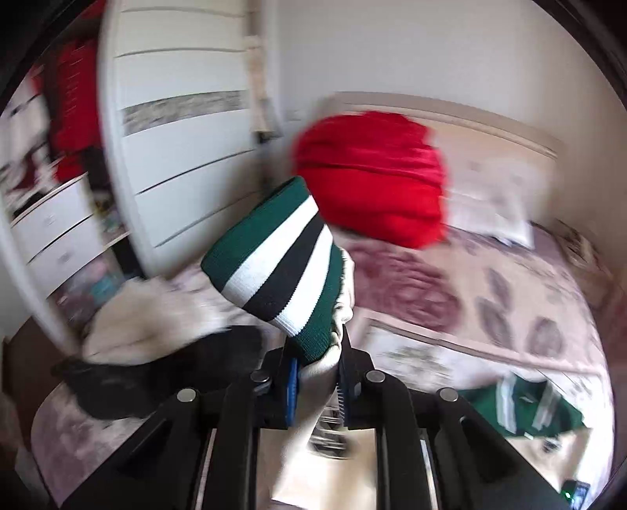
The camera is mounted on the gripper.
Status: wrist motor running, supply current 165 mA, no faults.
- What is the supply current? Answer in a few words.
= 165 mA
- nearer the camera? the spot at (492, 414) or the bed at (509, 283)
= spot at (492, 414)
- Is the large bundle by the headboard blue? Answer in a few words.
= No, it's red.
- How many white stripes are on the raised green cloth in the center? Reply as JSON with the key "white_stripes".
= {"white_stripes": 2}
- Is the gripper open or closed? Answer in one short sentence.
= The gripper is closed on a striped cloth.
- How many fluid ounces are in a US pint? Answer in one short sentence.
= A US pint contains 16 US fluid ounces.
